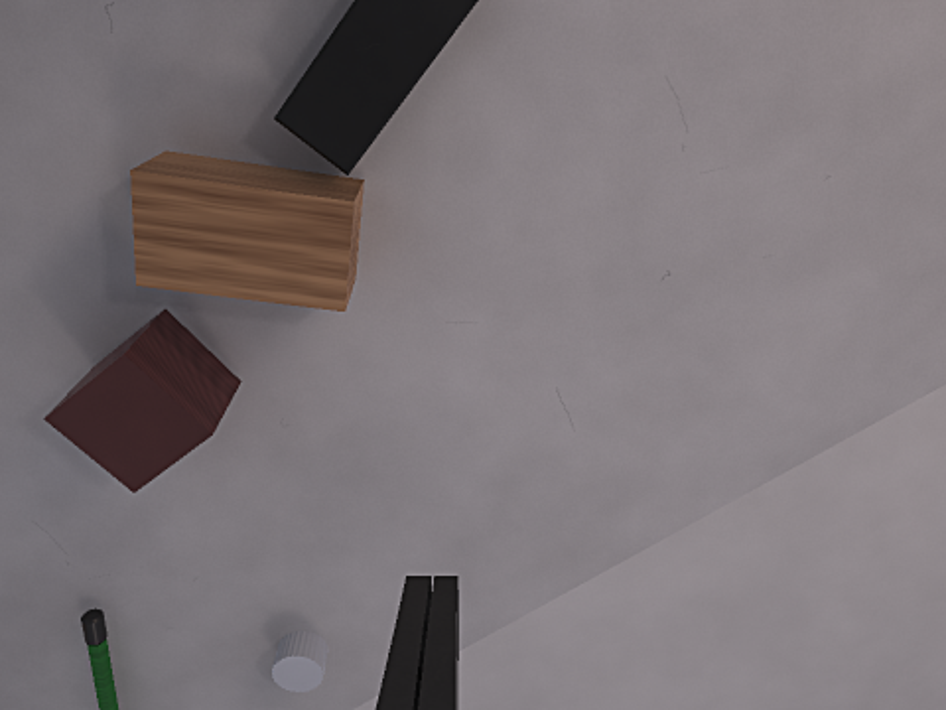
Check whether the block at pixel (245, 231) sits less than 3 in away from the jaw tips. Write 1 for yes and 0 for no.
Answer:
0
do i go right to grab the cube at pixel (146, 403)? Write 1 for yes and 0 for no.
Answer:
0
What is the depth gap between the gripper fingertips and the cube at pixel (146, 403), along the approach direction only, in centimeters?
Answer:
9.5 cm
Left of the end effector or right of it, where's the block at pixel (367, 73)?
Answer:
left
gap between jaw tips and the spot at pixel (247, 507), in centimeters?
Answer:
17.7 cm
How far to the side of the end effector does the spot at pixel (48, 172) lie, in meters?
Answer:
0.126 m left
